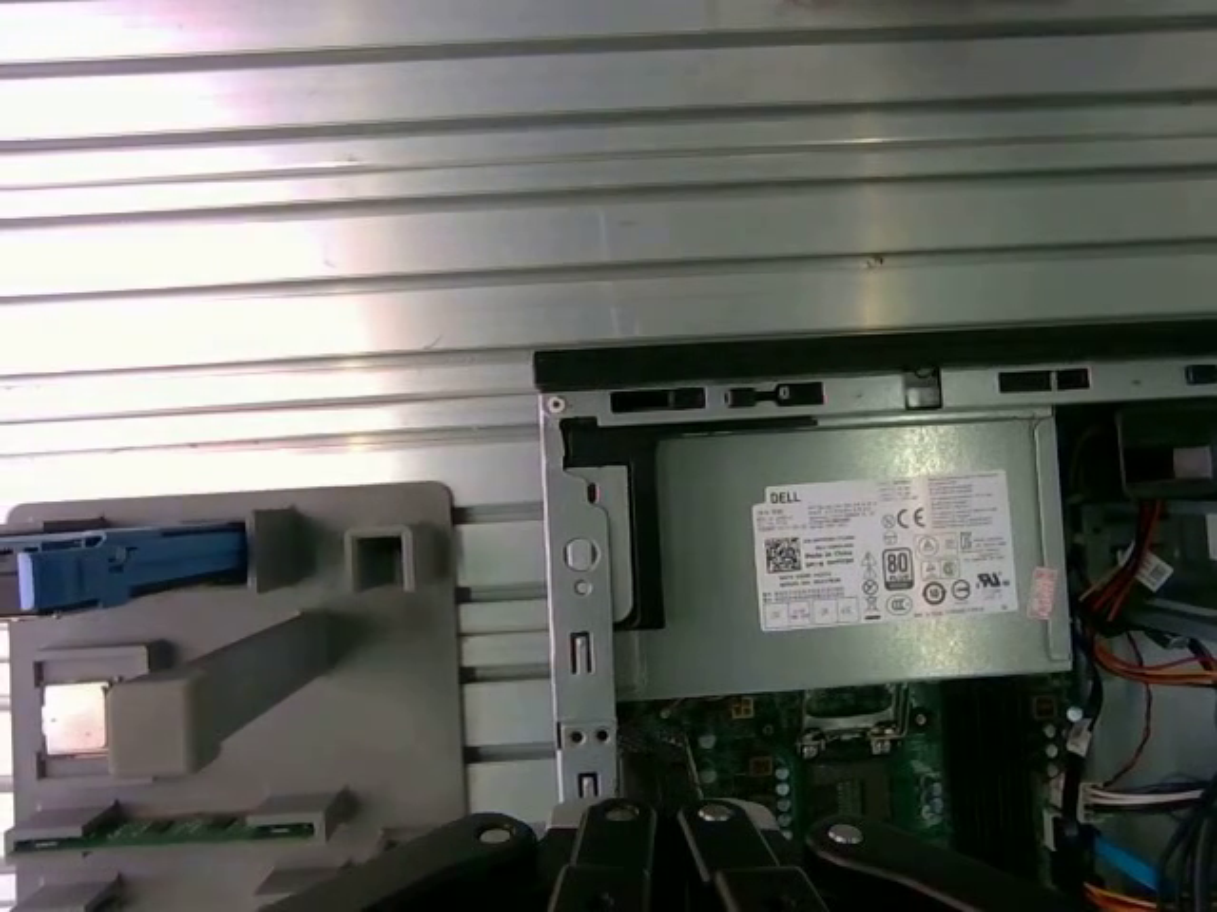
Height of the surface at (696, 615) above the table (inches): 6.2
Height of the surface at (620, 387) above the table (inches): 6.6
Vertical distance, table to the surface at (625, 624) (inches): 6.6
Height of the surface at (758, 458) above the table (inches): 6.2
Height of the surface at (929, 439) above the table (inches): 6.2
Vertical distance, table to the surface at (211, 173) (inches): 0.0
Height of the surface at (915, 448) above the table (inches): 6.2
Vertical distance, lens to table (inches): 14.8
